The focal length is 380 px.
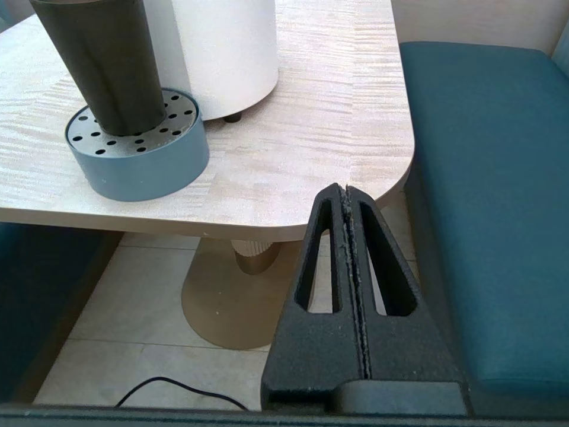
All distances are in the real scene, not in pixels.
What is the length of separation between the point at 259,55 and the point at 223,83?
0.167ft

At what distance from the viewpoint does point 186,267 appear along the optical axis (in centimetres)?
122.3

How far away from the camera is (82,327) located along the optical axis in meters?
1.10

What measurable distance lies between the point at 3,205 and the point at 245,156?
226mm

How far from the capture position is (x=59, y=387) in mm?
986

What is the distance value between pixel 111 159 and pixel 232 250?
955 millimetres

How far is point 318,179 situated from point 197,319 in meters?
0.86

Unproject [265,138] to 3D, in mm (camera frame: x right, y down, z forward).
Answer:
(-20, -82, 416)

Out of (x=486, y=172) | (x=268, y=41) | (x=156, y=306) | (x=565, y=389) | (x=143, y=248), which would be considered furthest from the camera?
(x=143, y=248)

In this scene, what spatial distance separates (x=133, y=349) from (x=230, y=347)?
0.26 m

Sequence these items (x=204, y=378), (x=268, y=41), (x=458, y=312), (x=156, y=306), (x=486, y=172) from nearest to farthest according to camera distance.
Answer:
(x=268, y=41) → (x=458, y=312) → (x=486, y=172) → (x=204, y=378) → (x=156, y=306)

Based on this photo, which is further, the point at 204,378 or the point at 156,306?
the point at 156,306

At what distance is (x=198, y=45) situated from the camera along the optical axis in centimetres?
36.7

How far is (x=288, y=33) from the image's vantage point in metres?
0.62

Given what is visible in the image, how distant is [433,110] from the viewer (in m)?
1.00

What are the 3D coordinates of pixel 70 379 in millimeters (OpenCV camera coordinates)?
(-548, 425, 1000)

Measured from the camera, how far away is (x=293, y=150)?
0.40 m

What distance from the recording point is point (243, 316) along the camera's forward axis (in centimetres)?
109.8

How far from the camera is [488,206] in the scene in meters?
0.74

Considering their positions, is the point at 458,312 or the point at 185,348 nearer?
the point at 458,312

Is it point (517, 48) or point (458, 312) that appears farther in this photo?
point (517, 48)

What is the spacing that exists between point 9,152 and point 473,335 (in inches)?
26.32

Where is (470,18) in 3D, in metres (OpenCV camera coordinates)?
(0.624, -0.655, 1.233)
